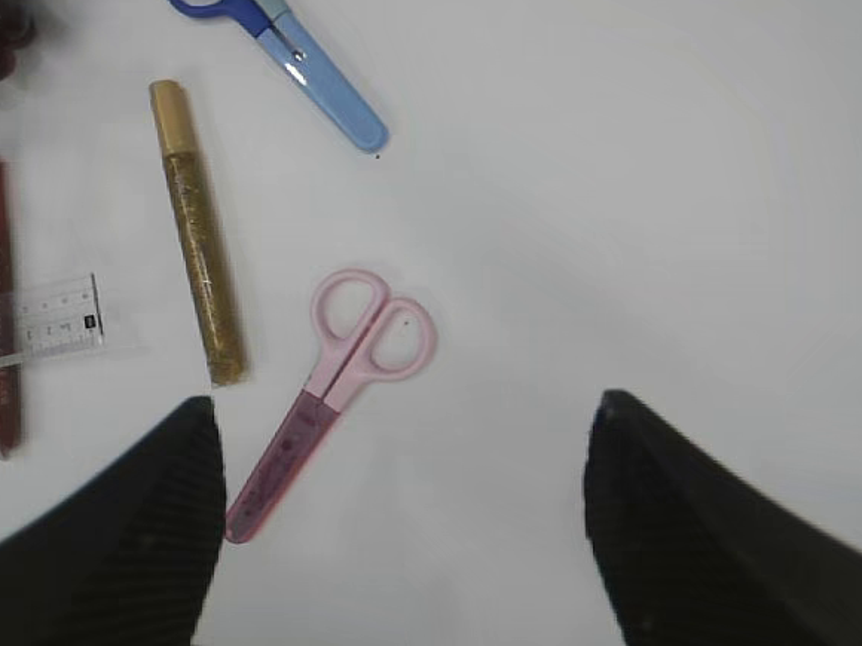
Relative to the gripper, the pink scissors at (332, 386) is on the left.
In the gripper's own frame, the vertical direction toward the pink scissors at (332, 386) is down.
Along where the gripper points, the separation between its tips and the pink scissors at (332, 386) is 150mm.
